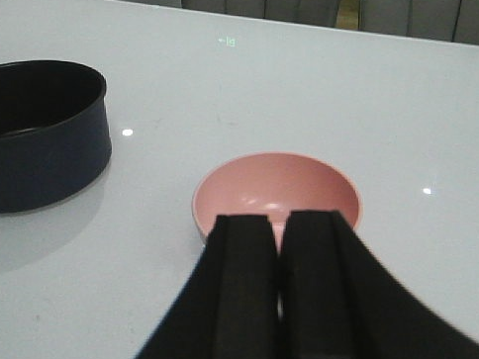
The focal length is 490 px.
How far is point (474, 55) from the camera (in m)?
0.807
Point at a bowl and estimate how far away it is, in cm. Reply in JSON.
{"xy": [271, 184], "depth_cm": 44.0}
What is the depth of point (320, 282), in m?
0.095
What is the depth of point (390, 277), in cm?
8.7
